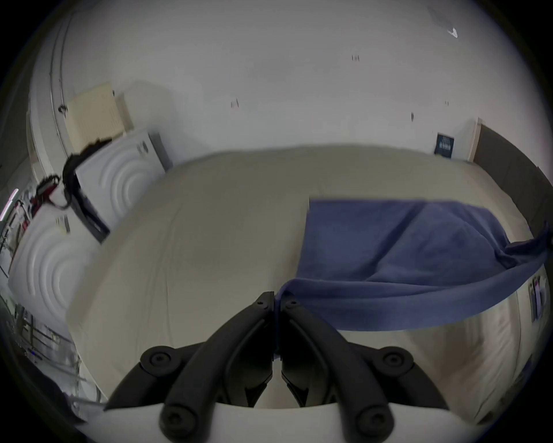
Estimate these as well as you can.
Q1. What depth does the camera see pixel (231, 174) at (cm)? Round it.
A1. 60 centimetres

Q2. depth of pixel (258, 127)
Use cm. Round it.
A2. 78 centimetres

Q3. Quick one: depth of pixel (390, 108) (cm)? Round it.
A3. 57 centimetres

